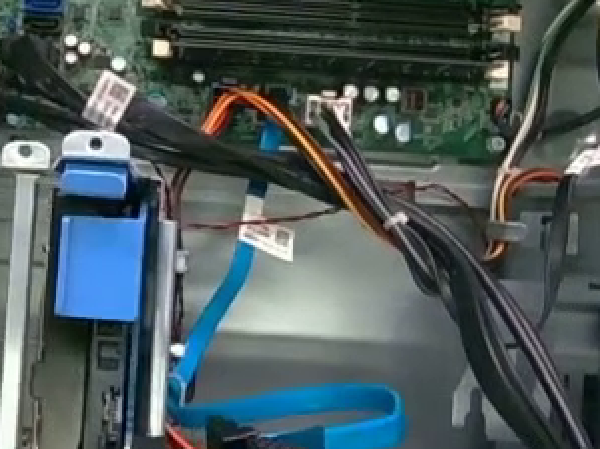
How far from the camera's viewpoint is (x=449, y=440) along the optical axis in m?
0.382

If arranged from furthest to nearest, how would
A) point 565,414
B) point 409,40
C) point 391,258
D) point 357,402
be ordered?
point 391,258
point 409,40
point 565,414
point 357,402

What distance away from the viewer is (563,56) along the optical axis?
374 millimetres

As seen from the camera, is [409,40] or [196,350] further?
[409,40]

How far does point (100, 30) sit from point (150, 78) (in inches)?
1.20

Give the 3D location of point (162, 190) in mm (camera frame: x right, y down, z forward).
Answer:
(-37, -9, 212)

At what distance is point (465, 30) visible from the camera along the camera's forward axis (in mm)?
352

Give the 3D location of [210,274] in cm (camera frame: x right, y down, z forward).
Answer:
(-4.1, 2.2, 35.5)

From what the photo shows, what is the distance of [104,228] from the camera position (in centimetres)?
19.8

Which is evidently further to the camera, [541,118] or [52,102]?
[541,118]

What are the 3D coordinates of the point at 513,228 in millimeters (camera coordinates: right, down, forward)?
(83, 1, 333)

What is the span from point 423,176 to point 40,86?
0.574 feet

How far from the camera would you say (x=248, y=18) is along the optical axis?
0.333m

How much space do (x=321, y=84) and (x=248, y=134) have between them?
0.039 metres

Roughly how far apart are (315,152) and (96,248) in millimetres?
119

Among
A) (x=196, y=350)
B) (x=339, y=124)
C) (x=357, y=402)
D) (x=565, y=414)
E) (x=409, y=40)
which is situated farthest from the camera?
(x=409, y=40)

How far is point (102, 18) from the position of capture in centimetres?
33.1

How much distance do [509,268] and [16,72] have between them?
0.218m

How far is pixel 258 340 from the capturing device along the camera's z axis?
0.367m

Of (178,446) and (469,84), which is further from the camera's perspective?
(469,84)

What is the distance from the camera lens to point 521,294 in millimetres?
320

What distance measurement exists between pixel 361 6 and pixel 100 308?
7.93 inches

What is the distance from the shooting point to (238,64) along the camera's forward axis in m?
0.337
